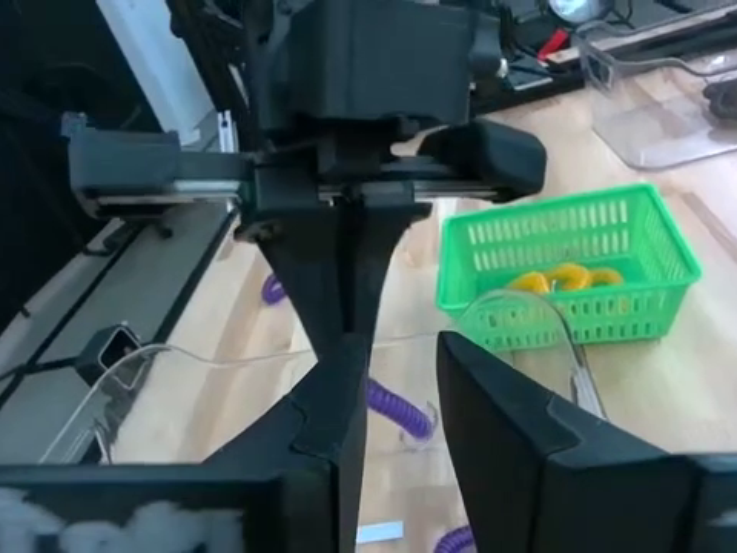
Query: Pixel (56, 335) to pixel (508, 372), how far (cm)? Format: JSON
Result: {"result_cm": 284.4}
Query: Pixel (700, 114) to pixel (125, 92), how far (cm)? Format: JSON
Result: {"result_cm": 331.0}
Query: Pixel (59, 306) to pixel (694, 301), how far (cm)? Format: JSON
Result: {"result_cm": 302.6}
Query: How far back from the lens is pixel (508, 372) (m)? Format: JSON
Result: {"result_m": 0.085}
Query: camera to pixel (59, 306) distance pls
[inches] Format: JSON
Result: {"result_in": 105.7}
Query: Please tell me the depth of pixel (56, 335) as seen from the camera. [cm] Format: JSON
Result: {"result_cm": 244.1}
